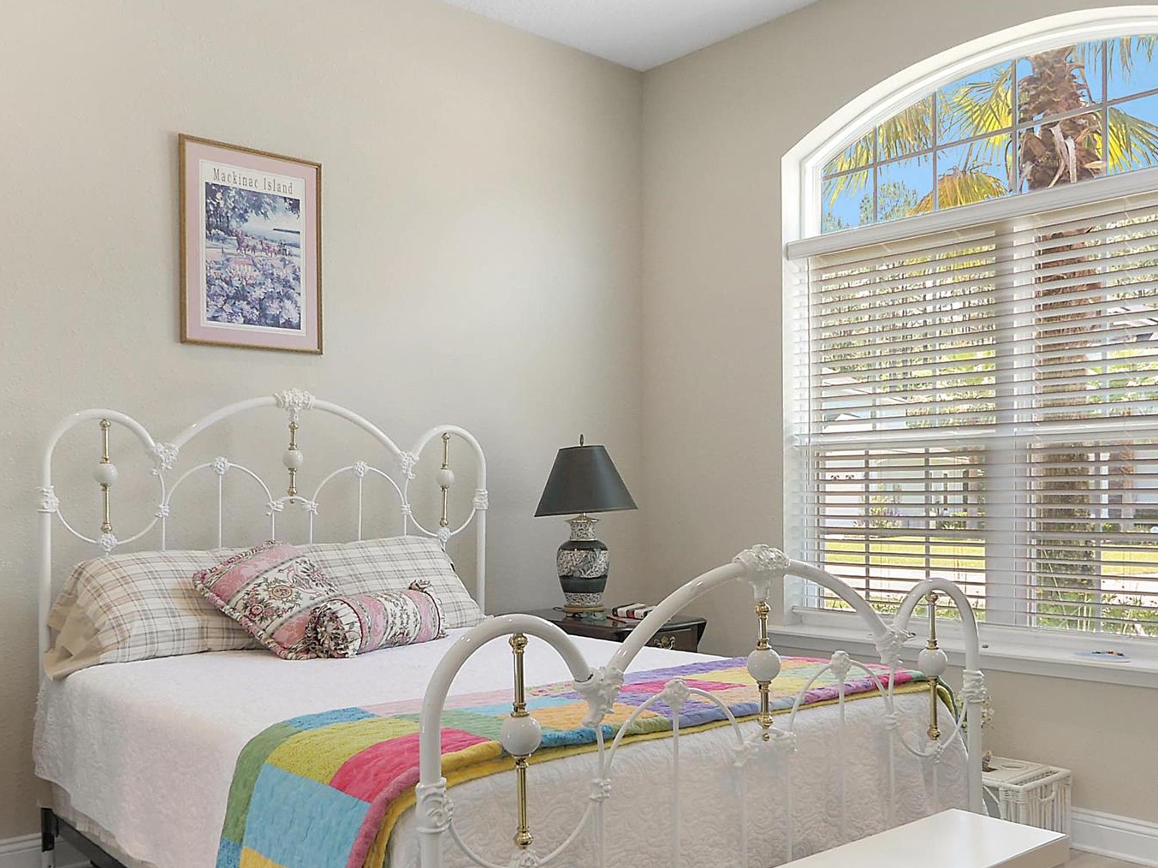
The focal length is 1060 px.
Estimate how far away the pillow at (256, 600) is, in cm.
329.9
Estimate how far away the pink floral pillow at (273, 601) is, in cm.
329.9
